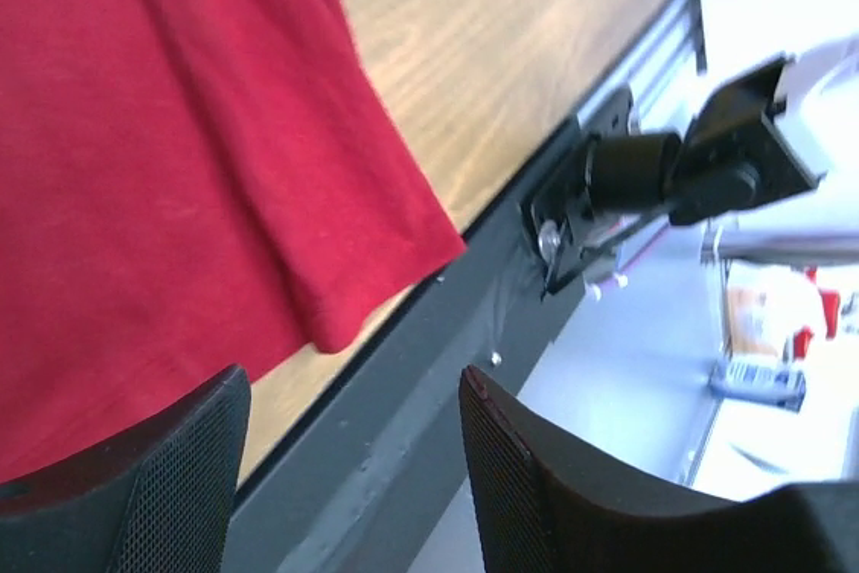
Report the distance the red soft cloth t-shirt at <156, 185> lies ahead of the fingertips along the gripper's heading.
0.082 m.
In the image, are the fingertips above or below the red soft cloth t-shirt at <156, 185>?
Below.
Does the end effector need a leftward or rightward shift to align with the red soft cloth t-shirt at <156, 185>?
Left.
